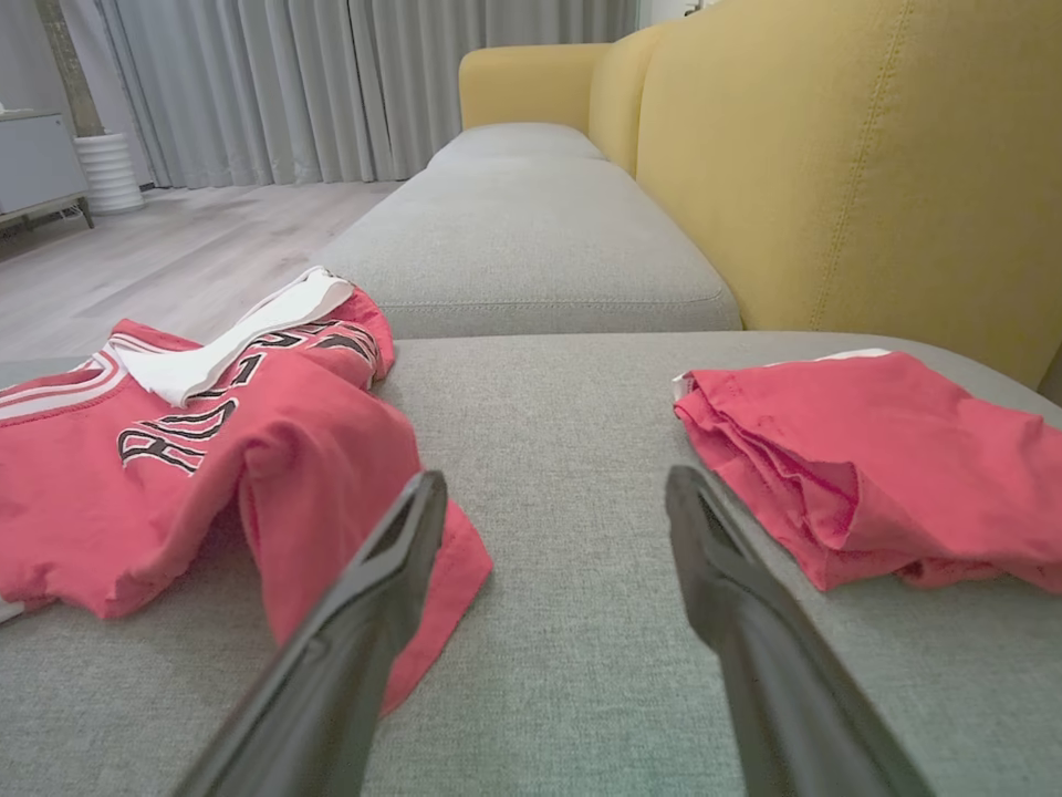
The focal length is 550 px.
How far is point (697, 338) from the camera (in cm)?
42.2
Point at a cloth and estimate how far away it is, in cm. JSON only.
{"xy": [176, 374], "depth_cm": 30.8}
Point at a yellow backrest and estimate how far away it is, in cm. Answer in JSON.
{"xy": [894, 151], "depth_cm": 46.5}
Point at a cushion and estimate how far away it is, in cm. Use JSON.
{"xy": [516, 245], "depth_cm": 67.6}
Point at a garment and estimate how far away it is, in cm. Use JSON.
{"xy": [904, 479], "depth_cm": 19.6}
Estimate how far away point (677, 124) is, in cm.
102.4
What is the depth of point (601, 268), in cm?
63.7
